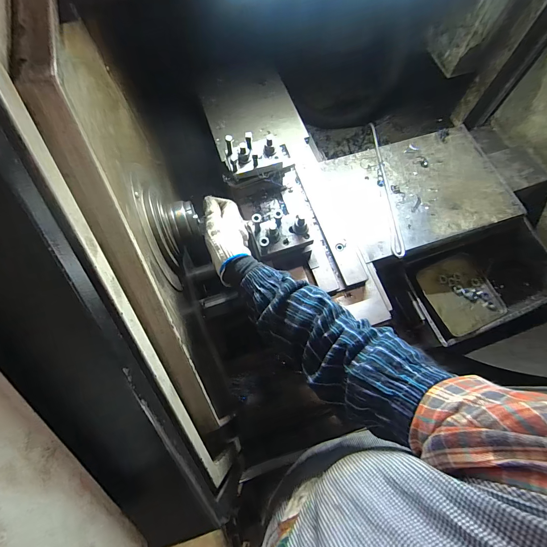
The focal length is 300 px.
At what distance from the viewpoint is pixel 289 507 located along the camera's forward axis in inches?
14.13

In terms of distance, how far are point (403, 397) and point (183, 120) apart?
0.830 m

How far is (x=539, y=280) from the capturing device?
841 mm

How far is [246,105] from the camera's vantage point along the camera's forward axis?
0.727 m

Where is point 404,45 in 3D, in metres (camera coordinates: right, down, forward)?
(0.371, -0.647, 0.861)

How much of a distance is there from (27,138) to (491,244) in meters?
1.061

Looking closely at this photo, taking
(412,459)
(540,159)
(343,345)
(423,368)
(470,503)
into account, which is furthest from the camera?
(540,159)

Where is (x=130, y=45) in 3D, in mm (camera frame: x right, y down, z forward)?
(-315, -502, 668)

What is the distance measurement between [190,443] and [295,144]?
0.611 metres

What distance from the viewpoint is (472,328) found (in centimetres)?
74.4

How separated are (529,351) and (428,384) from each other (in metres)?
0.571

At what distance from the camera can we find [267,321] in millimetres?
411

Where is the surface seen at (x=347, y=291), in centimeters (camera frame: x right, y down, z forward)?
(14.0, 3.3, 57.5)

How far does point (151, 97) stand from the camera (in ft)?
2.466

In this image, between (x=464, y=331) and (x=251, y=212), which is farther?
(x=464, y=331)

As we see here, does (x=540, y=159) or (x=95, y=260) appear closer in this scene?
(x=95, y=260)

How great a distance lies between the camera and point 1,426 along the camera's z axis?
16.9cm

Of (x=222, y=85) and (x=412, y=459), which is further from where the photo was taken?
(x=222, y=85)

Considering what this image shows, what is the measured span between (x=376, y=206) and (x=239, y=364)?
0.539 m

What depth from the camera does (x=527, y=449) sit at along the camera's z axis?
0.601 feet

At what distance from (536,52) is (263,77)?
0.706m

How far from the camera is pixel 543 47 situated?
30.13 inches

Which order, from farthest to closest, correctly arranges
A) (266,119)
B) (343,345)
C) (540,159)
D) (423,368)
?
(540,159)
(266,119)
(343,345)
(423,368)
